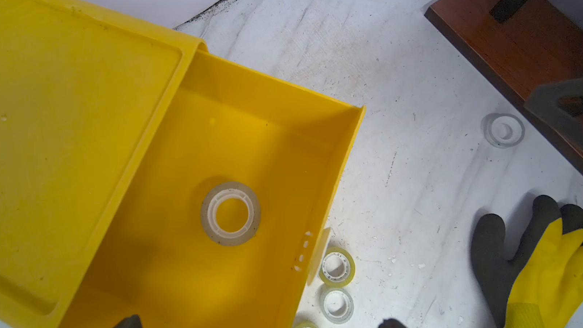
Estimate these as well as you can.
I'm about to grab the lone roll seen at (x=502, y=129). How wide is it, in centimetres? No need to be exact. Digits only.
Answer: 6
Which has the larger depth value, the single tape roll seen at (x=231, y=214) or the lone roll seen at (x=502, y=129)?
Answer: lone roll
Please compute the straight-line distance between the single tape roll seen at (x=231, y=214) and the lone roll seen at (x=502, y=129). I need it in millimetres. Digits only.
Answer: 427
